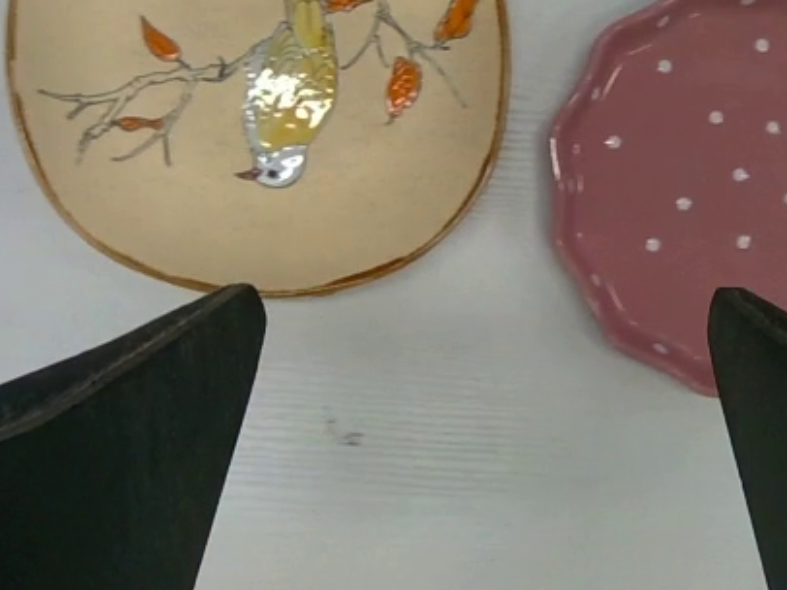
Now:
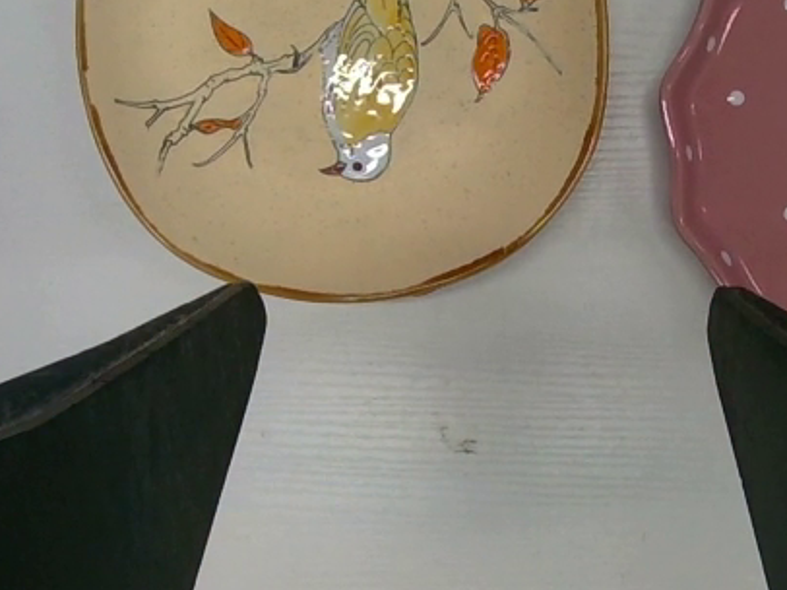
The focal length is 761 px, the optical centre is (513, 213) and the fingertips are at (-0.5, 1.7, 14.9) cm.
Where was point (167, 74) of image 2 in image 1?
[94, 71]
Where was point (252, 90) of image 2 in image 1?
[177, 94]
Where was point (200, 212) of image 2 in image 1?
[116, 204]
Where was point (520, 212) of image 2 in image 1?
[419, 226]
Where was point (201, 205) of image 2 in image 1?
[117, 198]
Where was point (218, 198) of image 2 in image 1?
[134, 193]
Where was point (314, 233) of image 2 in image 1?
[226, 232]
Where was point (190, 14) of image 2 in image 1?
[122, 17]
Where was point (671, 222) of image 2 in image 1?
[550, 245]
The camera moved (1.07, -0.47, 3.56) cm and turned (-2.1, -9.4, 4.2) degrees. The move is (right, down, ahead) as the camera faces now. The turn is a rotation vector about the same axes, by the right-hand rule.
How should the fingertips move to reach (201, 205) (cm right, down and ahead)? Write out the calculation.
Match in image 1: (117, 198)
Lens distortion: small
Without the rotation = (117, 198) rotated by (2.1, 9.4, -4.2) degrees = (263, 195)
Shift in x = 263 − 201 = 62 px
Pixels from centre = 263 − 513 = -250 px
Depth = (focal length × move right − pixels from centre × move ahead) ÷ shift = (761 × 1.07 − (-250) × 3.56) ÷ 62 = (814.27 − (-890)) ÷ 62 = 1704.27 ÷ 62 = 27.5 cm
Right of the camera = (x − centre x) × depth ÷ focal length = (201 − 513) × 27.5 ÷ 761 = -11.3 cm
Down from the camera = (y − centre y) × depth ÷ focal length = (205 − 213) × 27.5 ÷ 761 = -0.3 cm
Offset = (right, down, depth) − fingertips = (-11.3, -0.3, 27.5) − (-0.5, 1.7, 14.9) = (-10.8, -2.0, 12.6) cm
Between the fingers? no
